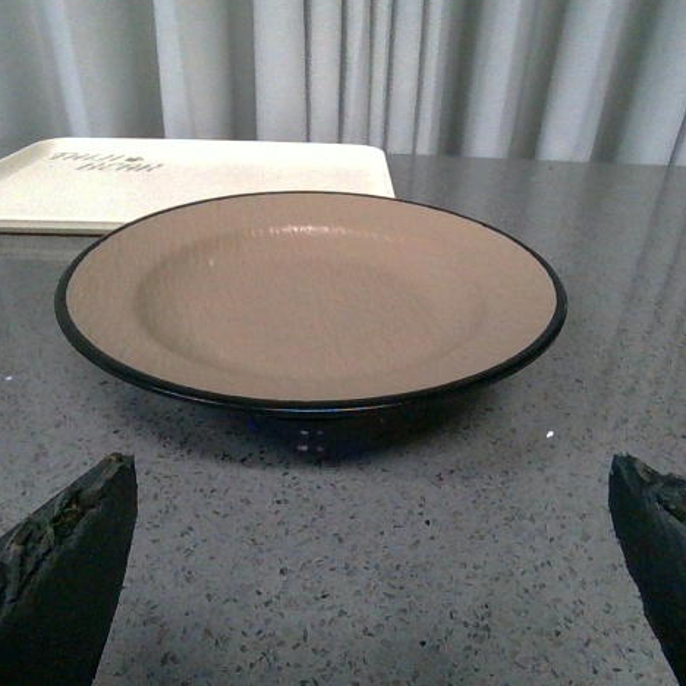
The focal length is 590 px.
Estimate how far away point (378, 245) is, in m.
0.336
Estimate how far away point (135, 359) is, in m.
0.207
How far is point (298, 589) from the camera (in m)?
0.179
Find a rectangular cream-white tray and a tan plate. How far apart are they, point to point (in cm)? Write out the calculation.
Rectangular cream-white tray: pixel (66, 186), depth ≈ 54.3 cm
Tan plate: pixel (280, 304), depth ≈ 30.0 cm
Gap in the image plane ≈ 24.8 cm
Depth gap = 54.3 - 30.0 = 24.3 cm
Distance = √(gap in the image plane² + depth gap²) = √(24.8² + 24.3²) = 34.7 cm
